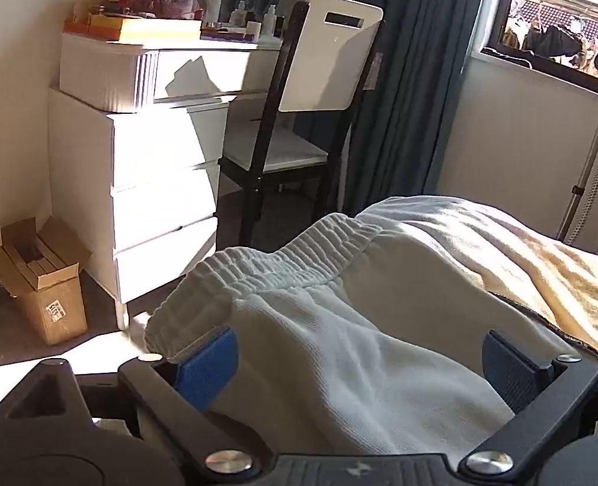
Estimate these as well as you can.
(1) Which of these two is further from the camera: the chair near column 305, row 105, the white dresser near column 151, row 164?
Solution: The chair
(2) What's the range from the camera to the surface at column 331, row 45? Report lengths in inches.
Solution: 44.9 in
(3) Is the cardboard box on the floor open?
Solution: Yes, its flaps are open.
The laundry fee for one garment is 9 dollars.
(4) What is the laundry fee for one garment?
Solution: 9 dollars
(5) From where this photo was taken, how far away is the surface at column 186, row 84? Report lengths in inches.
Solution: 38.6 in
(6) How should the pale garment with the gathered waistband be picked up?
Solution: Pinch a fold of the fabric near the waistband and lift it slowly so it doesn't snag.
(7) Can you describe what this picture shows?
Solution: A gripper is held over a pale garment with an elastic waistband in a sunlit bedroom, with white drawers, a chair and a dark curtain behind it.
